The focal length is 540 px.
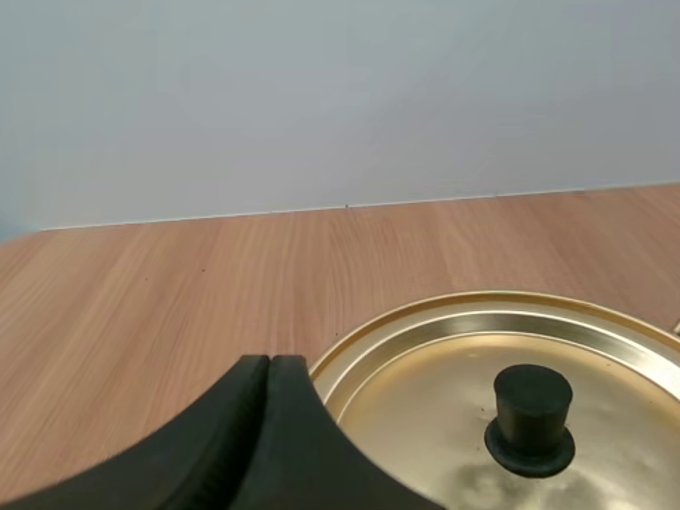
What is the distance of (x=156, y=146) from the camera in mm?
458

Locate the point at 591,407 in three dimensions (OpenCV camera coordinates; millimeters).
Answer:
(94, 57, 200)

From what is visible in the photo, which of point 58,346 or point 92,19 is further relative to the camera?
point 92,19

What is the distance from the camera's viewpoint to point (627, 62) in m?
0.423

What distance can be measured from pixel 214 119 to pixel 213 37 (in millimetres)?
67

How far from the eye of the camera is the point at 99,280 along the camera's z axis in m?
0.420

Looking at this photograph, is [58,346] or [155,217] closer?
[58,346]

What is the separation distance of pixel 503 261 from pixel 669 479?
232 millimetres

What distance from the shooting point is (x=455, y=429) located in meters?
0.193

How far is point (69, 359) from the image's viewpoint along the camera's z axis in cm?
34.1

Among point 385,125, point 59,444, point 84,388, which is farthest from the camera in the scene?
point 385,125

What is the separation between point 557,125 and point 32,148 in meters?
0.454

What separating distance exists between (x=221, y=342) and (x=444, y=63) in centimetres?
27.4

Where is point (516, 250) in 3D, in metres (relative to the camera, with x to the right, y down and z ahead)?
(0.134, -0.004, 0.409)

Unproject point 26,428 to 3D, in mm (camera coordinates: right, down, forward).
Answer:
(-175, 97, 294)

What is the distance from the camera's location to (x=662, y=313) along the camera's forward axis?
1.093 feet

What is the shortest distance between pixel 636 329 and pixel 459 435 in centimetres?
8.9

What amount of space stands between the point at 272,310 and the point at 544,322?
0.194m

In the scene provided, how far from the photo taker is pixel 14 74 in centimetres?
42.1

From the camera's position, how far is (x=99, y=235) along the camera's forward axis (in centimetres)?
48.5

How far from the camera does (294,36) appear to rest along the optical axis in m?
0.410

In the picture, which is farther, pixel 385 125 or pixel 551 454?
pixel 385 125

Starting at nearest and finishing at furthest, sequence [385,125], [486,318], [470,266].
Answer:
[486,318] → [470,266] → [385,125]
